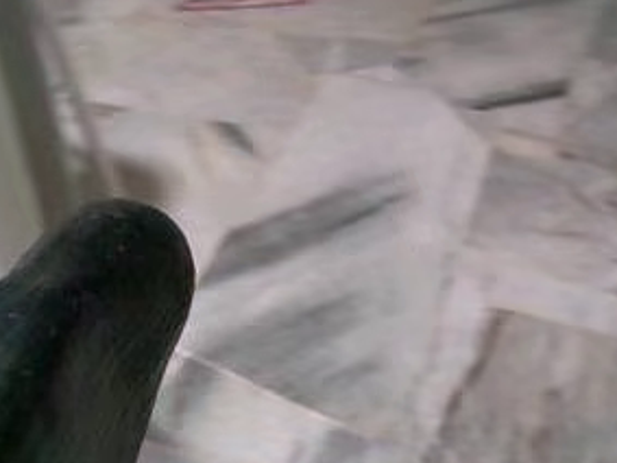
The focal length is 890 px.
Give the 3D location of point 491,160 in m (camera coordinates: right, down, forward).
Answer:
(0.281, -0.109, 1.342)

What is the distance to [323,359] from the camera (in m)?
1.052

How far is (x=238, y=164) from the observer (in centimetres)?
132.7

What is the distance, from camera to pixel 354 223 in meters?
1.232

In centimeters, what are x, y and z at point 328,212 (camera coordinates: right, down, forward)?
(2.9, -2.7, 124.8)

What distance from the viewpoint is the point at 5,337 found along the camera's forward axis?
0.232ft

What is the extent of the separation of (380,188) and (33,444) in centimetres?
123.1

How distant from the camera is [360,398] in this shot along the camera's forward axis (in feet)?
3.318

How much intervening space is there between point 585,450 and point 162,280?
0.946 m

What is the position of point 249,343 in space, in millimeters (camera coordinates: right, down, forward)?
(-68, 132, 1071)

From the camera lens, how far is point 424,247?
1.194 metres

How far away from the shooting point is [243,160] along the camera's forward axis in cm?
133.7

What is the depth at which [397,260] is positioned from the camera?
1.176 m

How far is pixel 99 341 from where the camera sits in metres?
0.080
